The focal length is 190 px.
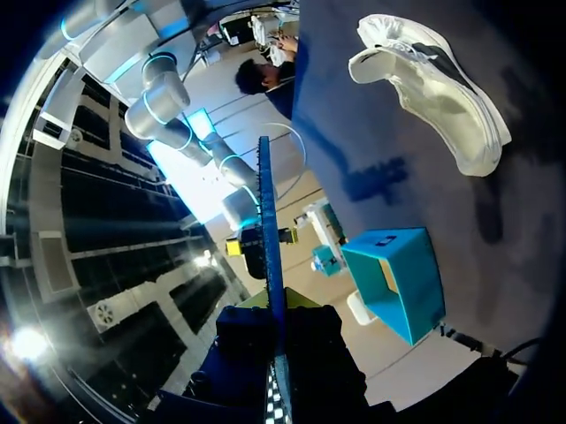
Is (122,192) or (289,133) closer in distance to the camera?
(289,133)

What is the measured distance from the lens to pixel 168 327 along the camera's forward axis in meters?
3.374

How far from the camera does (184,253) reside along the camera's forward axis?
5231 mm

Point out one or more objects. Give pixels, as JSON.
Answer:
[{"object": "insole", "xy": [270, 248]}]

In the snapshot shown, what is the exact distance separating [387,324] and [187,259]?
5.850 m

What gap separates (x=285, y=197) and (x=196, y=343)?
4.628 metres

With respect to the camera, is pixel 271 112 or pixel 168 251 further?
pixel 168 251

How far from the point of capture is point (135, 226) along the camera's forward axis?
380.8 cm

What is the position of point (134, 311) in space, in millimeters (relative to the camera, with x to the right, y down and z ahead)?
(-3188, 2072, 2745)

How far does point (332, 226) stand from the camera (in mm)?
1983

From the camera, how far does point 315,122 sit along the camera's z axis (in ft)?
2.173

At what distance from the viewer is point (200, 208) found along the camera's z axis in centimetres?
183.8

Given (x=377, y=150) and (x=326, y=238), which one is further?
(x=326, y=238)

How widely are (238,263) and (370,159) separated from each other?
2.210 m

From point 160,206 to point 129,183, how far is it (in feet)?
4.328

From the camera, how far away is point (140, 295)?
10.147 ft

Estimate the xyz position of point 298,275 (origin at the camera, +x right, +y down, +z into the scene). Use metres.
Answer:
(0.237, 0.800, 2.460)

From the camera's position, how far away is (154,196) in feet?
16.111
